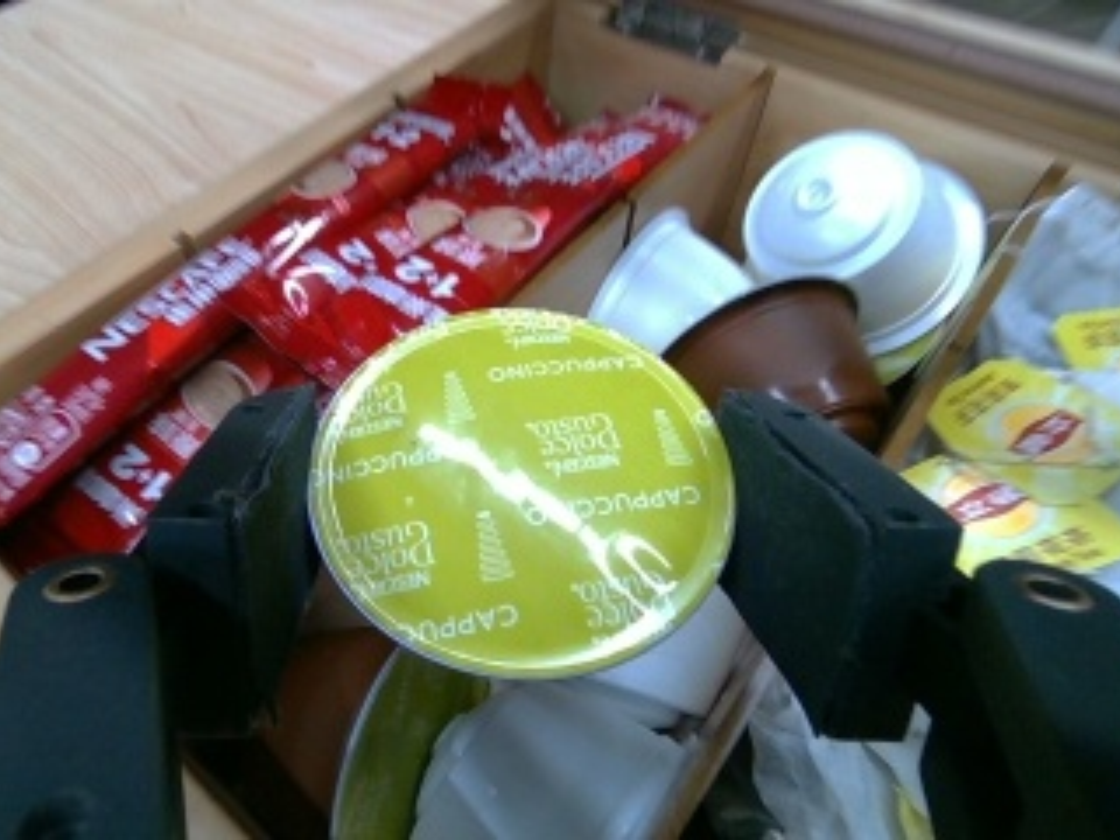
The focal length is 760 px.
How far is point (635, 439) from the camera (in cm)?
9.0
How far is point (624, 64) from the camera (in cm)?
22.0
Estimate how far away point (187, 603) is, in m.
0.07
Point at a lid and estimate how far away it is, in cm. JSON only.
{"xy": [523, 474], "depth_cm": 8.7}
